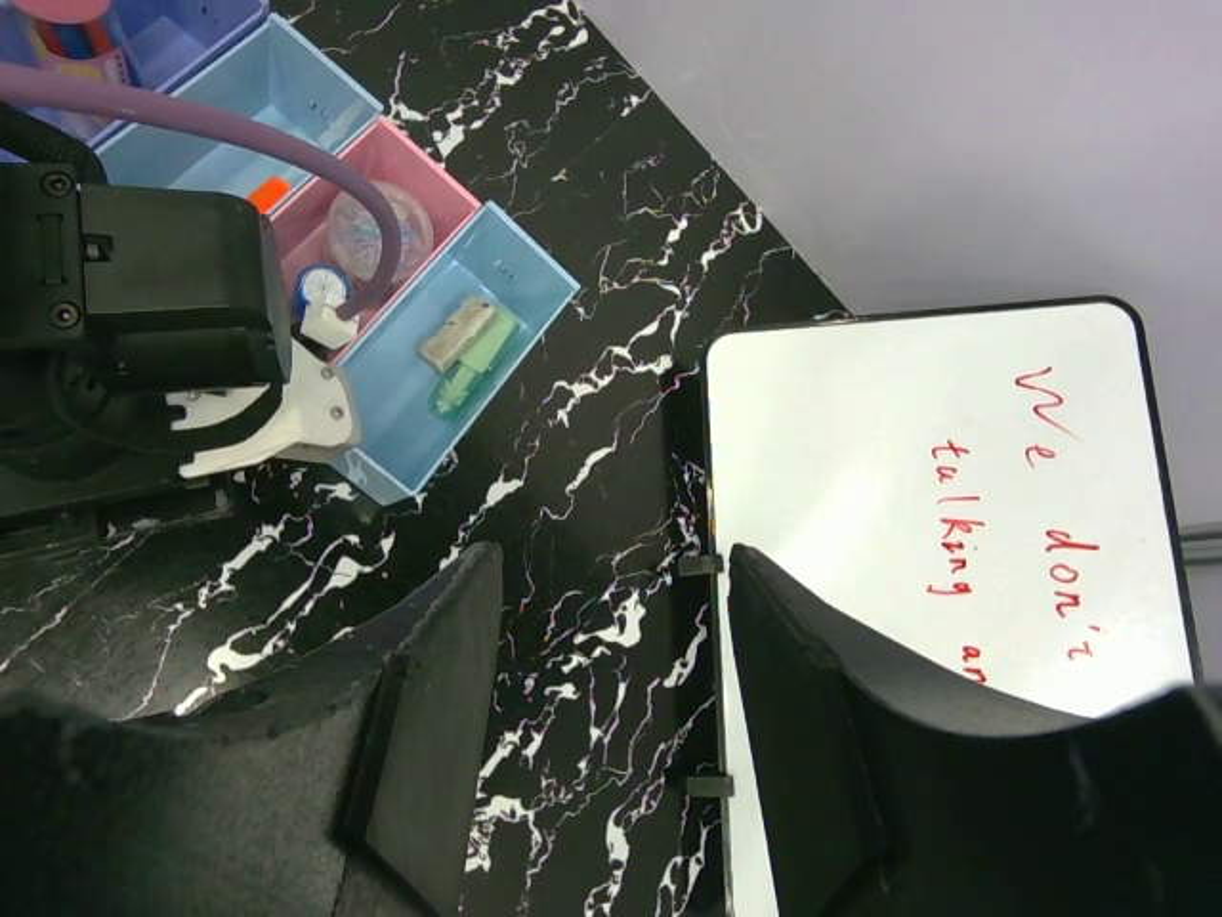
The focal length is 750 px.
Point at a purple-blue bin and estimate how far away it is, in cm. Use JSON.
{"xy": [172, 37], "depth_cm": 44.8}
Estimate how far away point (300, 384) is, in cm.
31.6
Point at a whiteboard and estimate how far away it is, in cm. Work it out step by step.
Pixel: (951, 472)
Opposite edges: (716, 539), (1168, 501)
Size in pixels = sqrt((1168 - 716)^2 + (539 - 501)^2) = 454 px
True size ≈ 29.3 cm
Depth = focal length * true size / size in pixels = 750 * 29.3 / 454 = 48.4 cm
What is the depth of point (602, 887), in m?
0.471
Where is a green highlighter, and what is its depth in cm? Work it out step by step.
Pixel: (468, 373)
Opposite edges: (435, 414), (515, 317)
Size in pixels = sqrt((515 - 435)^2 + (414 - 317)^2) = 126 px
True size ≈ 8.5 cm
Depth = focal length * true size / size in pixels = 750 * 8.5 / 126 = 50.6 cm
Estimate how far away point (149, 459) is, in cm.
29.7
